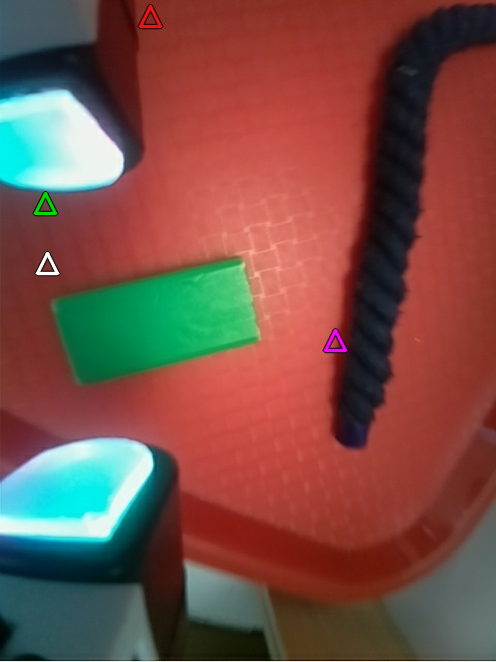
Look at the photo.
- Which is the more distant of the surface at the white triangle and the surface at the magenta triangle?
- Probably the surface at the magenta triangle.
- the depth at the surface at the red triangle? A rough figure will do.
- The camera is 102 millimetres from the surface at the red triangle.
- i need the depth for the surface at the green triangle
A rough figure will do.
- Estimated at 107 millimetres.
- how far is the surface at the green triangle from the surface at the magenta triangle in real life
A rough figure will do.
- Around 114 millimetres.
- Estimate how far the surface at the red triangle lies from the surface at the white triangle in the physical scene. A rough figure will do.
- They're about 88 millimetres apart.
